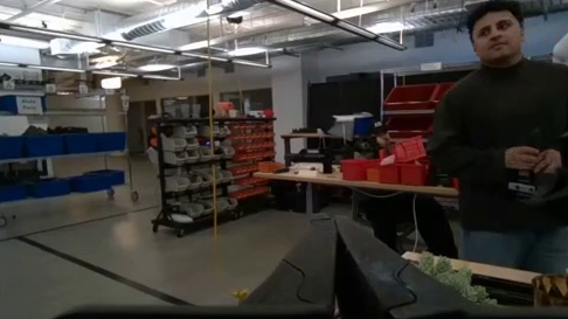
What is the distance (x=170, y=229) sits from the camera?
4.162 m

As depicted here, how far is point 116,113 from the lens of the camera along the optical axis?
18.321ft

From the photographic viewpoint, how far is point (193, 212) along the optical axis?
4.048 metres

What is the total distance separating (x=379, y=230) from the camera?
8.138 ft

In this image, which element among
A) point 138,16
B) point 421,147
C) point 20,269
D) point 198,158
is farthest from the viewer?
point 138,16

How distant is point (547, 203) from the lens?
1.394ft

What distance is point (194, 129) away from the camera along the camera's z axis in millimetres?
4112

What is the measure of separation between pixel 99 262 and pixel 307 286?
375.1cm

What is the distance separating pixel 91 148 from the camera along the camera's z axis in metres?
4.975

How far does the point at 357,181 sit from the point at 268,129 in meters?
2.589

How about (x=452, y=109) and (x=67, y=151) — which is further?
(x=67, y=151)

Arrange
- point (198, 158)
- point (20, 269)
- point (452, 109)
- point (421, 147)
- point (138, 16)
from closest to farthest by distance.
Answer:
point (452, 109), point (421, 147), point (20, 269), point (198, 158), point (138, 16)

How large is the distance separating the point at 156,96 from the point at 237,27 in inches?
61.58

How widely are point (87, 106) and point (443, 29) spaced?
495.5cm

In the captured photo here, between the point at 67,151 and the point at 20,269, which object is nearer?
the point at 20,269

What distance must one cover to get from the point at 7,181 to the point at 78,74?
5.689 feet

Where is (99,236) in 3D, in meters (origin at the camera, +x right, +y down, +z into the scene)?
(-1.932, 0.816, 4.049)

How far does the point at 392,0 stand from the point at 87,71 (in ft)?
13.819

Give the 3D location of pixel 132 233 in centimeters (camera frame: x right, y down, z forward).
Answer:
(-161.9, 79.4, 411.7)

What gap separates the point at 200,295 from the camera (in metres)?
2.643

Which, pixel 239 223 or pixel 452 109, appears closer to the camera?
pixel 452 109

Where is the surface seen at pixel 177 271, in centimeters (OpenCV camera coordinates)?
(-86.1, 90.9, 307.4)

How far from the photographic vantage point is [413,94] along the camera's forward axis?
12.024 ft
